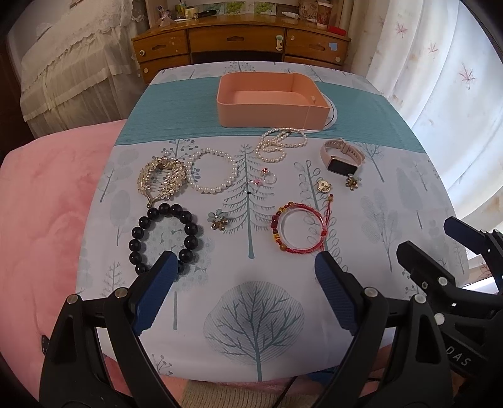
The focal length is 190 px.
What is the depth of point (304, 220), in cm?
22.0
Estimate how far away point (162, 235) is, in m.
0.21
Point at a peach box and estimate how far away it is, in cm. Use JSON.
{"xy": [301, 106], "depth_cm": 26.1}
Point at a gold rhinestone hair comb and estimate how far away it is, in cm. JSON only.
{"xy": [175, 179], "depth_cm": 23.5}
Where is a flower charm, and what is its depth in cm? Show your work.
Position in the image: (217, 218)
Opposite edges: (215, 212), (223, 231)
Span in the image = √((223 − 215)² + (231 − 212)²) = 21 px
Physical span ≈ 2.4 cm
Distance = focal length × physical span ÷ span in the image = 190 × 2.4 ÷ 21 = 21.7 cm
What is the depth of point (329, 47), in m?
0.71
